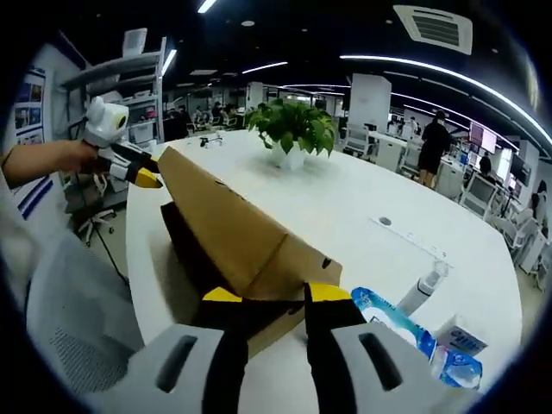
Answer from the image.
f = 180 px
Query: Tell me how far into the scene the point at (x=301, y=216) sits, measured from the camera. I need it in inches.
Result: 18 inches.
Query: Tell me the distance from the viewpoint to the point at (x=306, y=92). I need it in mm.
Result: 5656 millimeters.
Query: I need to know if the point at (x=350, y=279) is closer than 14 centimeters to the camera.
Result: No.
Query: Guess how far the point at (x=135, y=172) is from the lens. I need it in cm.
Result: 22 centimeters.
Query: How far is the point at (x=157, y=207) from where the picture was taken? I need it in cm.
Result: 45 centimeters.
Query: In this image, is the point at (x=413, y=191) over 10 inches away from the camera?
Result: Yes.
